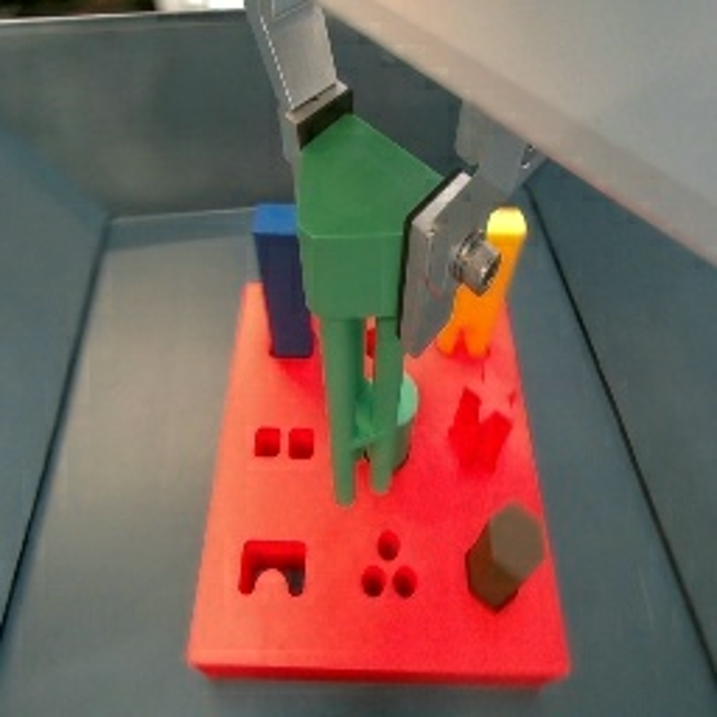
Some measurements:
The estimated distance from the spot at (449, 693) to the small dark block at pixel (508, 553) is 0.109 metres.
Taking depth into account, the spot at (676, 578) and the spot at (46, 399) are 0.523 metres apart.
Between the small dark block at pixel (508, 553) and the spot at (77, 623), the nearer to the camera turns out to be the small dark block at pixel (508, 553).
